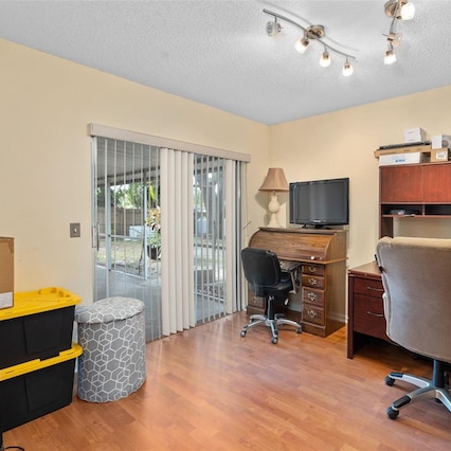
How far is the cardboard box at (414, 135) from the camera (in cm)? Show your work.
Edge pixels: (403, 135), (426, 134)
Actual size ≈ 22.0 cm
Size in pixels = √((426 - 403)² + (135 - 134)²) = 23 px
Focal length ≈ 320 px
Depth = focal length × actual size / size in pixels = 320 × 22.0 / 23 = 306.1 cm
